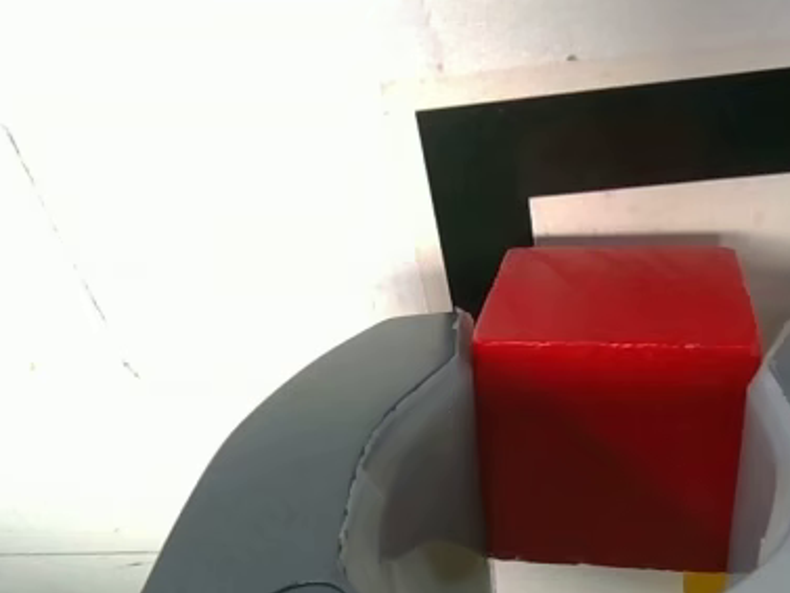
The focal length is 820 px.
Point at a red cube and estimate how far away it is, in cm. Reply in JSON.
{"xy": [615, 353], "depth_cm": 10.9}
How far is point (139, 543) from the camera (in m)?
0.223
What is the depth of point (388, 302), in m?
0.169
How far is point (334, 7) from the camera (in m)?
0.135
